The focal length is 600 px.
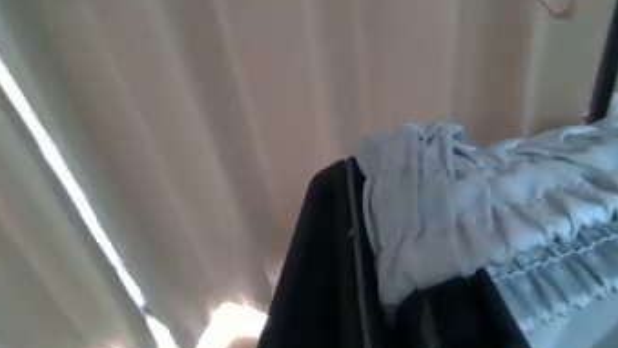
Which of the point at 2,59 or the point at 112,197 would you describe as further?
the point at 112,197

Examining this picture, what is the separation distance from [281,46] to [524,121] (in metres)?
0.531

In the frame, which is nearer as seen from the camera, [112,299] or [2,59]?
[2,59]

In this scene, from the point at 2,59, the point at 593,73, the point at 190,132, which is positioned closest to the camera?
the point at 2,59

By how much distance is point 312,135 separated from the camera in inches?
36.27

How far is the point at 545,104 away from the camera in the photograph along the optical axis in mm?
1091

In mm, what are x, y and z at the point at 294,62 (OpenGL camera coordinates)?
(-21, 154, -828)

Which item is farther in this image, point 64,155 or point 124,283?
point 124,283

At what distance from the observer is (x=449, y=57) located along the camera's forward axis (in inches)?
36.71

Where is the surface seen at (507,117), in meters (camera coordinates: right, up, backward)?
(0.361, 0.104, -1.079)

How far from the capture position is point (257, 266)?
106.9 centimetres

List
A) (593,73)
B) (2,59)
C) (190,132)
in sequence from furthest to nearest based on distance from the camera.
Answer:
(593,73) → (190,132) → (2,59)

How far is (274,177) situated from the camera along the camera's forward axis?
3.160 ft

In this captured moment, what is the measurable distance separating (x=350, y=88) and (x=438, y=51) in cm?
15.0

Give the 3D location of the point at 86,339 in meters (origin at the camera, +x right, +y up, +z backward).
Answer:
(-0.400, -0.297, -1.051)

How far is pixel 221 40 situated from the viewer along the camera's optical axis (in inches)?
30.73

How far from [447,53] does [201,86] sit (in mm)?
389

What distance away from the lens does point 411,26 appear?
87.3 centimetres

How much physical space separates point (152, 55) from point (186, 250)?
37.3cm

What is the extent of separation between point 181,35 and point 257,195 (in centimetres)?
31.4

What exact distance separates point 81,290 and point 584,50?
3.111ft

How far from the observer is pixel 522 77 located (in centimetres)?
102.6

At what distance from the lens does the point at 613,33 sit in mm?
616
